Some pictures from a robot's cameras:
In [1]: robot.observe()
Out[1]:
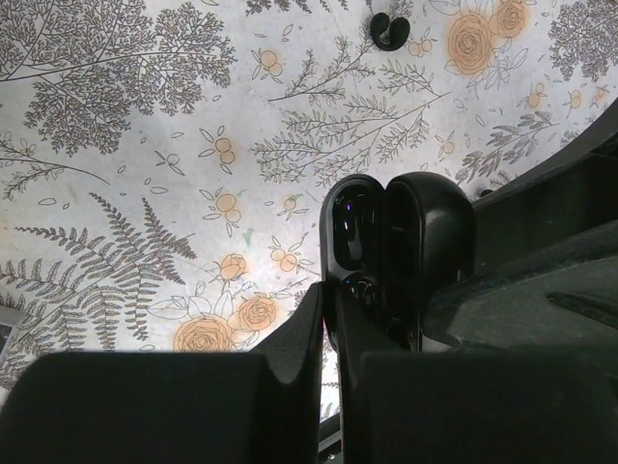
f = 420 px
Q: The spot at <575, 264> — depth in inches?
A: 3.9
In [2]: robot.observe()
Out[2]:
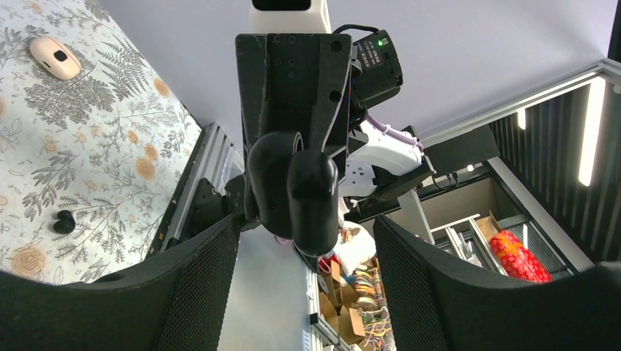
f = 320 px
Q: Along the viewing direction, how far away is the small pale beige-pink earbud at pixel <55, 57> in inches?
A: 15.7
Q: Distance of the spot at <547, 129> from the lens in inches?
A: 137.1
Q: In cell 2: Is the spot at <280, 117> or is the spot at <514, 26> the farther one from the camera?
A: spot at <514, 26>
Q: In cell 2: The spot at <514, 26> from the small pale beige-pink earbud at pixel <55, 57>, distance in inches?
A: 33.2
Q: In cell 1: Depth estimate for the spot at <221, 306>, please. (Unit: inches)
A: 11.5
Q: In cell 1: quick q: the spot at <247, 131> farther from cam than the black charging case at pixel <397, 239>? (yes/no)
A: yes
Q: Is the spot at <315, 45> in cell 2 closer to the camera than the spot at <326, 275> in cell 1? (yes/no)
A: no
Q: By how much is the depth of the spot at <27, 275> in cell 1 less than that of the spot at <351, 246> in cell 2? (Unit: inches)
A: 127.9
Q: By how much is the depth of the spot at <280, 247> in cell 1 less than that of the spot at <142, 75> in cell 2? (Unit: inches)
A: 11.6
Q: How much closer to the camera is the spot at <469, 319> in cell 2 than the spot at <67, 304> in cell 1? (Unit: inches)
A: 7.8
